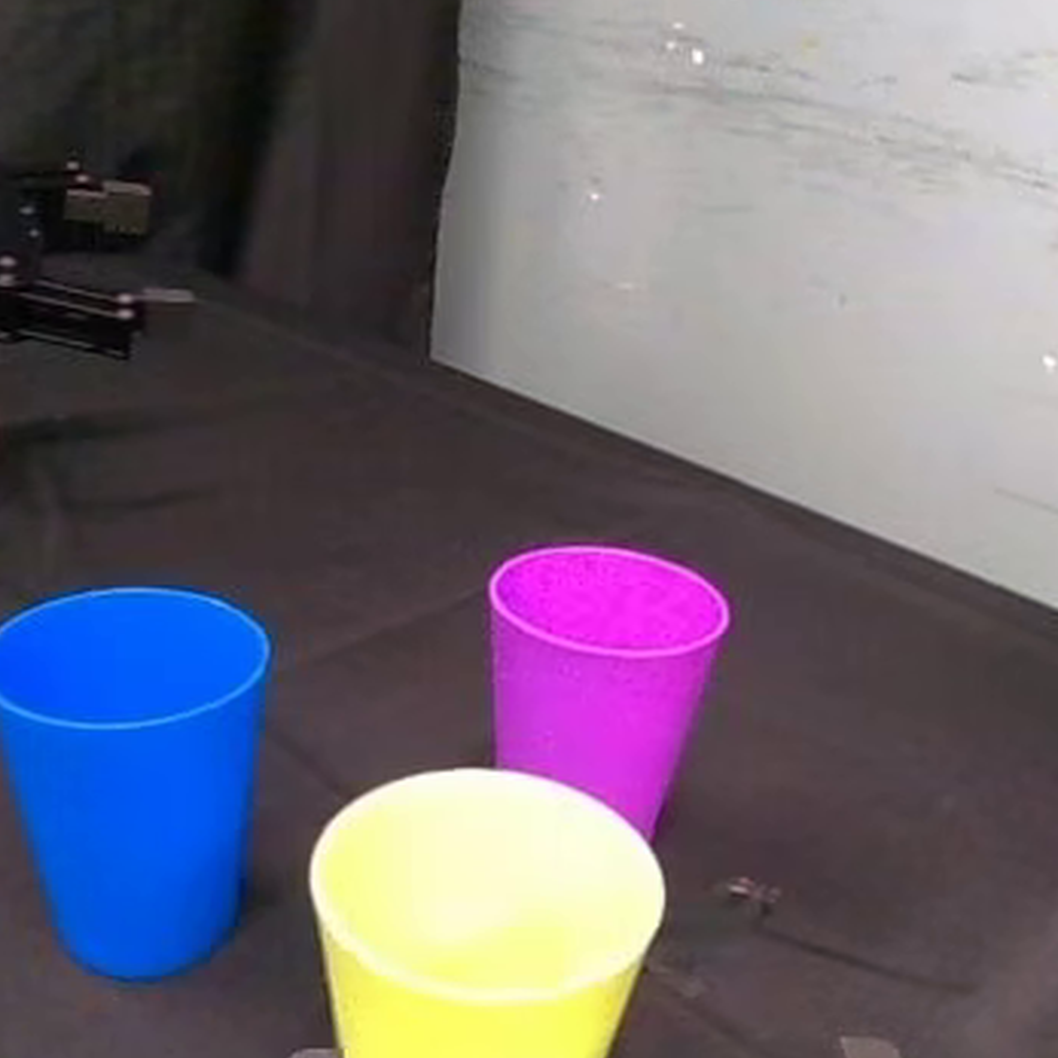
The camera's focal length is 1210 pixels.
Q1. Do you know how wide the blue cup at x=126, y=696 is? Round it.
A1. 5 cm.

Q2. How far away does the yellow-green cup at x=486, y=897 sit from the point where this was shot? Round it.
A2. 25 cm.

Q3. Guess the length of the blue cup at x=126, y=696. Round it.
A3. 9 cm.

